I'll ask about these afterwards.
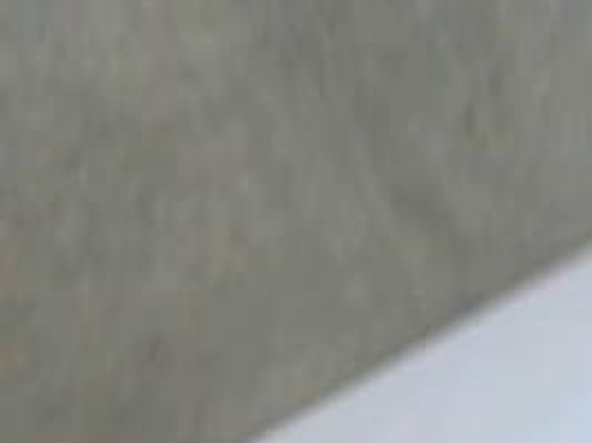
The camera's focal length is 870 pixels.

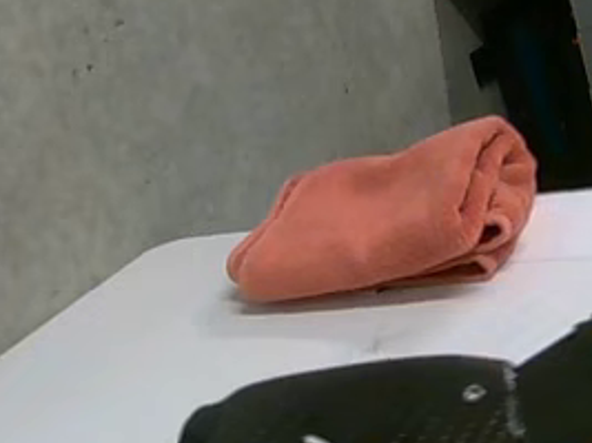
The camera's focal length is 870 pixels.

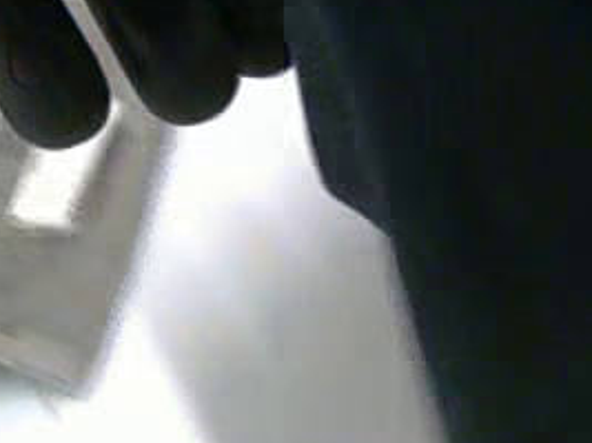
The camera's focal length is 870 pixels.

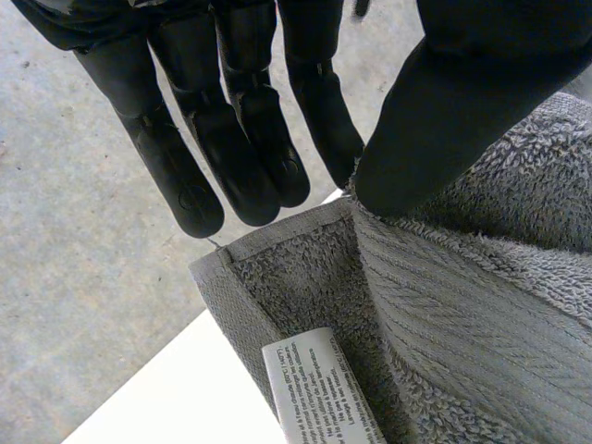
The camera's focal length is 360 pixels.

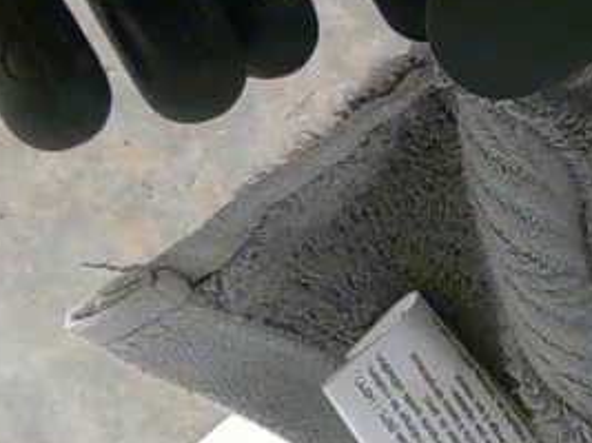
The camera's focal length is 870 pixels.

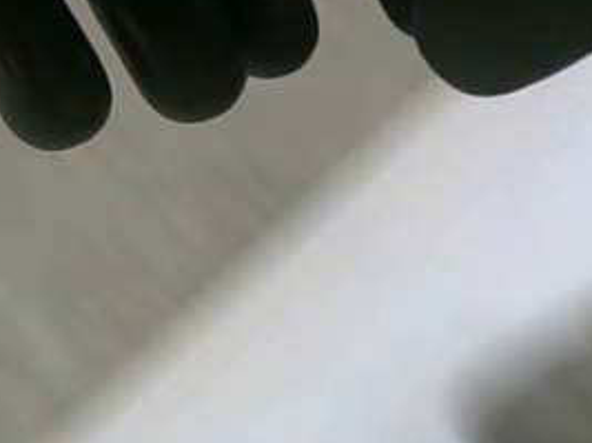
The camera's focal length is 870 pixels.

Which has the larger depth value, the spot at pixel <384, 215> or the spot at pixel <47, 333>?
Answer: the spot at pixel <47, 333>
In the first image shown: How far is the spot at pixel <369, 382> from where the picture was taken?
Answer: approx. 70.2 cm
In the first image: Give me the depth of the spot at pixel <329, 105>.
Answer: approx. 68.3 cm
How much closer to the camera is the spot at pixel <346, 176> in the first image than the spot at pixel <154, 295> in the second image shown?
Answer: 12.1 cm
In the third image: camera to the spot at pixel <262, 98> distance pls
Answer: approx. 28.5 cm
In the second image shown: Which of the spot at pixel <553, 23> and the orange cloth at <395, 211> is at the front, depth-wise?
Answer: the orange cloth at <395, 211>
